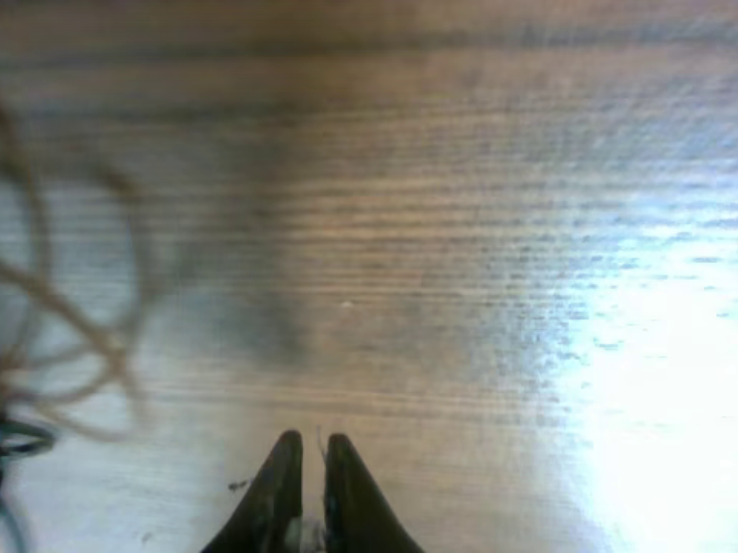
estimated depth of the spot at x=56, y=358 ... 12 cm
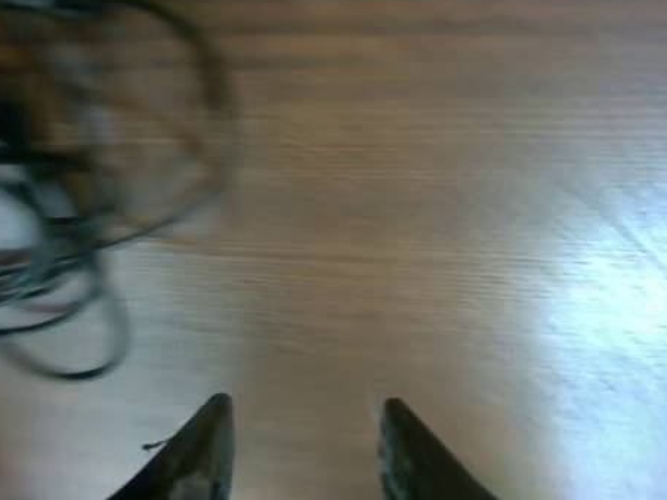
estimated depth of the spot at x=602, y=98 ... 13 cm
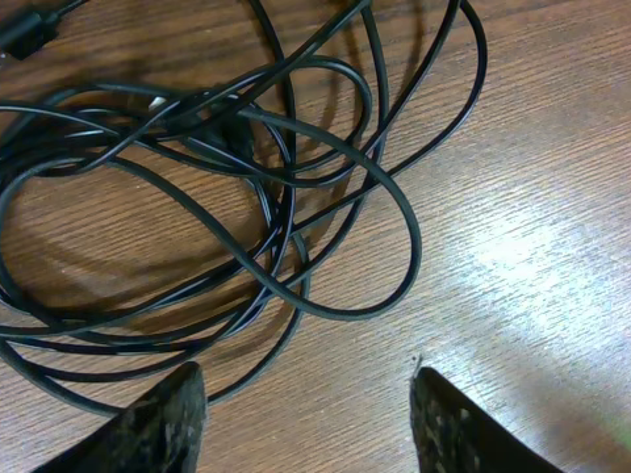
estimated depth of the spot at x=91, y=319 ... 16 cm
